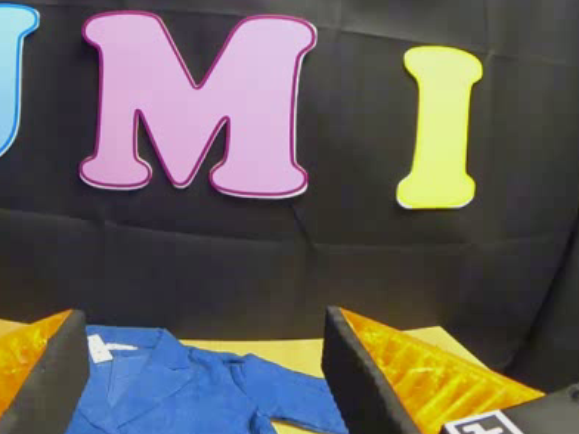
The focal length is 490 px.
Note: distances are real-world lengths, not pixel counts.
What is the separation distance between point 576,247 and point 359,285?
0.486m

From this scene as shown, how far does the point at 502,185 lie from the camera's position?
0.812 m

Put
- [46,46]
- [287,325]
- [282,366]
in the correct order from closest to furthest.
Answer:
1. [46,46]
2. [282,366]
3. [287,325]

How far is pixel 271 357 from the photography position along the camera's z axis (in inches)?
30.68

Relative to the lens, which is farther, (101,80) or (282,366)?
(282,366)

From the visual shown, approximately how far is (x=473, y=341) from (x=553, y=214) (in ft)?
1.091

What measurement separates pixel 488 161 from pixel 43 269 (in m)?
0.797

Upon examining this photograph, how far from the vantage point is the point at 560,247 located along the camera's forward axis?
2.927 ft

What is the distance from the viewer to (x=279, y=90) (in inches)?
26.71

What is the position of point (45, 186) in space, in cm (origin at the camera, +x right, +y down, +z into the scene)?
(-38.0, -4.1, 67.1)

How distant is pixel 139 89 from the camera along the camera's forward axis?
0.642 meters

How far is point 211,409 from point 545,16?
3.074 ft

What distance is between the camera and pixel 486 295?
894 mm

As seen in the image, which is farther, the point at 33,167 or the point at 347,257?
the point at 347,257

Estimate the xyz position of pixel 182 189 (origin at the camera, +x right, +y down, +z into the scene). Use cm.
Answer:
(-16.3, -4.5, 71.0)

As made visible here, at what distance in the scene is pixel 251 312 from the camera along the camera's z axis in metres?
0.817

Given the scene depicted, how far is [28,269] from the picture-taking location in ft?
2.368

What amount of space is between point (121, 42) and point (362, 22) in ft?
1.242

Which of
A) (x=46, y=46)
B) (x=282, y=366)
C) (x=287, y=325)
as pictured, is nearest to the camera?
(x=46, y=46)

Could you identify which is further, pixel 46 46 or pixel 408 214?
pixel 408 214

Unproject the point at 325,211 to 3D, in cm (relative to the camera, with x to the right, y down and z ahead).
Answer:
(5.8, -0.8, 76.1)

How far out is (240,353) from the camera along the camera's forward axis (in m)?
0.792

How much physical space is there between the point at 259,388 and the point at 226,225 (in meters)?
0.297
